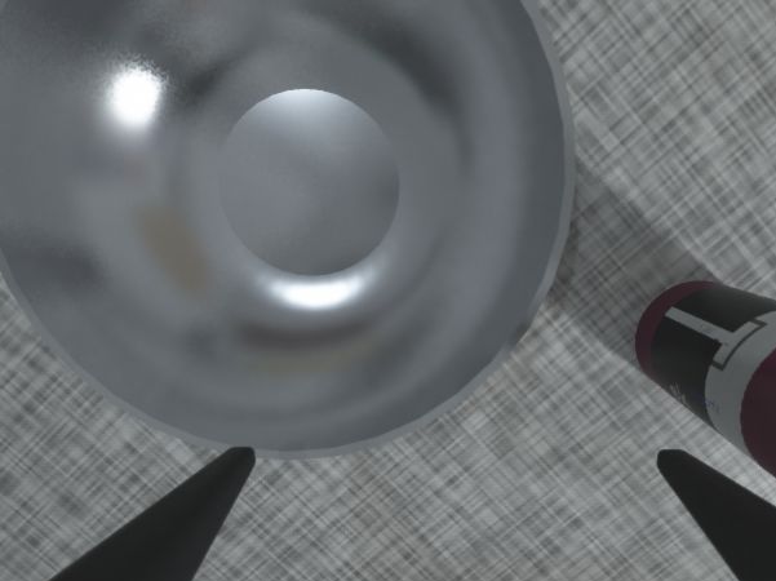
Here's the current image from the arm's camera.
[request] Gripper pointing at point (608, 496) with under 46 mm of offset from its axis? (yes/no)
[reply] no
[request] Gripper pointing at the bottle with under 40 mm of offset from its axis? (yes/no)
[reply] no
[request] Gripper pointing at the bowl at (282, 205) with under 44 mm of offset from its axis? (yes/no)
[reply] no
